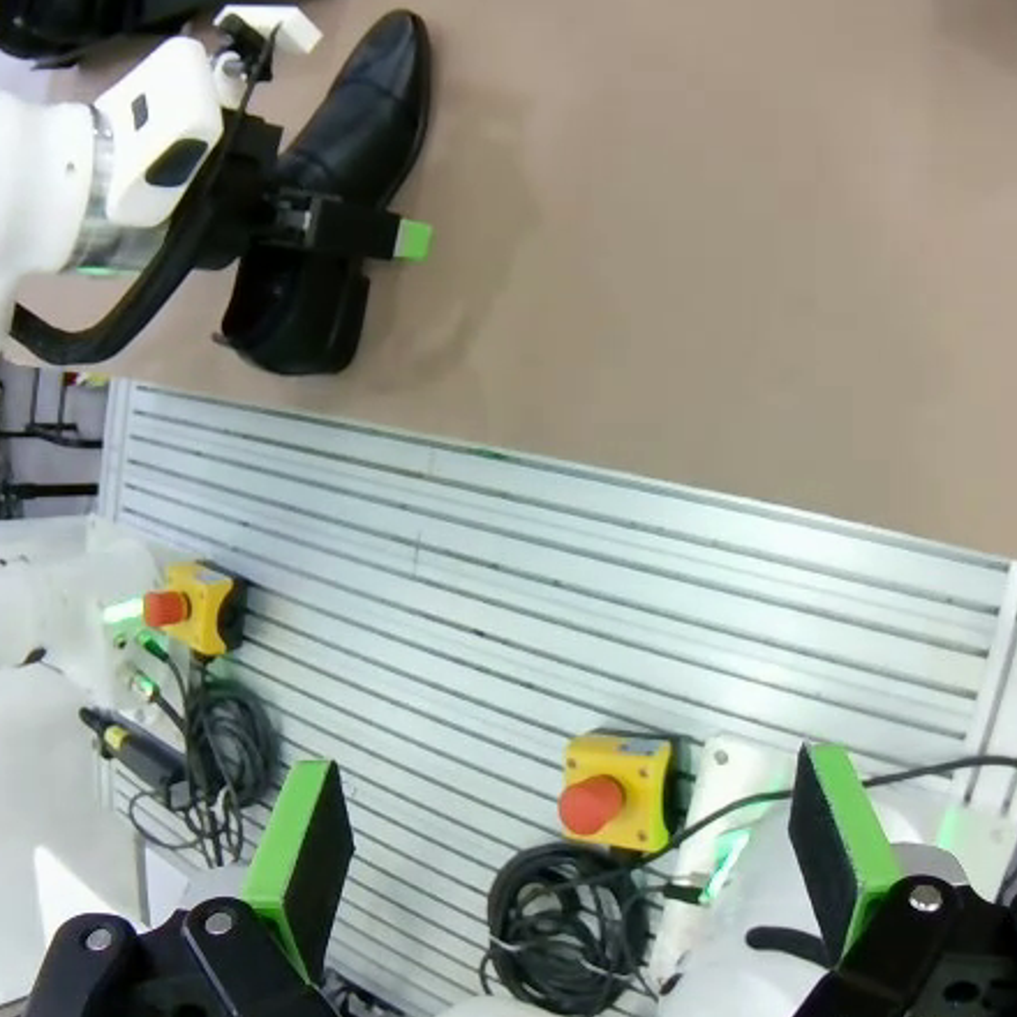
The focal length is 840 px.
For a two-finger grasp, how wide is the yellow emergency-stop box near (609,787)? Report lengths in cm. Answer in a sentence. To fit around the yellow emergency-stop box near (609,787), the fingers should spread 7.3 cm.
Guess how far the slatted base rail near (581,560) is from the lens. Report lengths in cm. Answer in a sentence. The slatted base rail near (581,560) has a depth from the camera of 65.9 cm.
